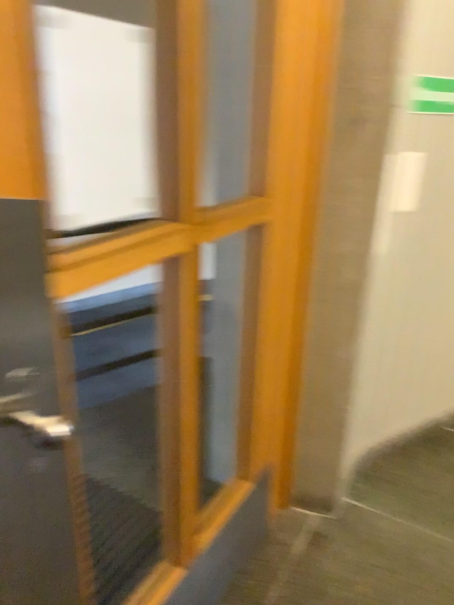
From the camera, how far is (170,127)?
3.00 feet

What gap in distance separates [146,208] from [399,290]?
4.61 ft

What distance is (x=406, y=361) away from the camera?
224cm

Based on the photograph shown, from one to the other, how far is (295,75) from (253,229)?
41cm

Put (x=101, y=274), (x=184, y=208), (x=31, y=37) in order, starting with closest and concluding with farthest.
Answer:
1. (x=31, y=37)
2. (x=101, y=274)
3. (x=184, y=208)

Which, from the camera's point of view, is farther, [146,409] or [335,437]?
[146,409]

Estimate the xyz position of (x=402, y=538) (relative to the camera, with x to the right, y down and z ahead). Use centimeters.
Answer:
(63, 87, 180)

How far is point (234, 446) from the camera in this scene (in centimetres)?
188

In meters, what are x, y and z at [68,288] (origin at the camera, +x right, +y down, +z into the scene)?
(-0.23, -0.01, 0.74)

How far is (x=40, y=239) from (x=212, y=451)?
154cm

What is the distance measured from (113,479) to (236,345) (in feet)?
2.66

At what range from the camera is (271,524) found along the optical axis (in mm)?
1844

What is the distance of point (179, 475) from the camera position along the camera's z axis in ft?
3.95

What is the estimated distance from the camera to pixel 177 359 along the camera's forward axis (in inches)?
42.6

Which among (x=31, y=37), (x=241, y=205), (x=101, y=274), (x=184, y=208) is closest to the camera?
(x=31, y=37)

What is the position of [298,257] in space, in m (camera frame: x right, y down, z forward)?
(0.23, -0.12, 1.57)

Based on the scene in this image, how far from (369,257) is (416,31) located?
752 mm

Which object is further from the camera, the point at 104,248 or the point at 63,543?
the point at 63,543

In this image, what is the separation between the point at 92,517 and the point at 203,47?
1615mm

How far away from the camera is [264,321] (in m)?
1.44

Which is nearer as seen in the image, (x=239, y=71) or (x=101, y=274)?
(x=101, y=274)

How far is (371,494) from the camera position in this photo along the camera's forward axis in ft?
6.61

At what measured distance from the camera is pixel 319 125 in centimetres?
144
